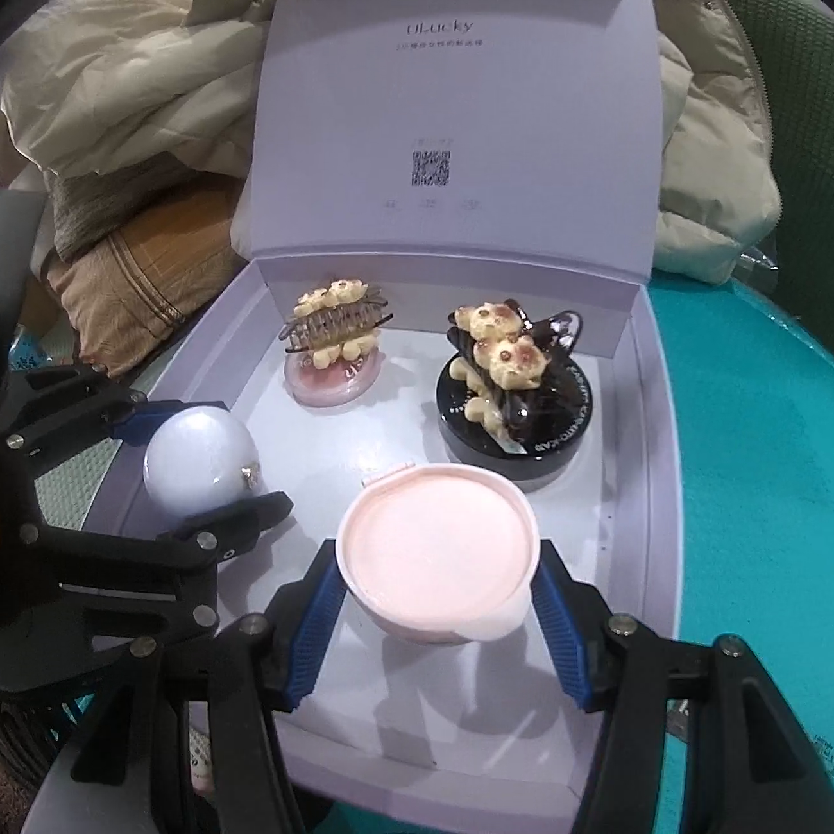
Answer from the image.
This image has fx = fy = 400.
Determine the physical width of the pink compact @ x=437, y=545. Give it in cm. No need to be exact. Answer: 6 centimeters
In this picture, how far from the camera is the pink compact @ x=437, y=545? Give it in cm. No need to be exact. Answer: 11 centimeters
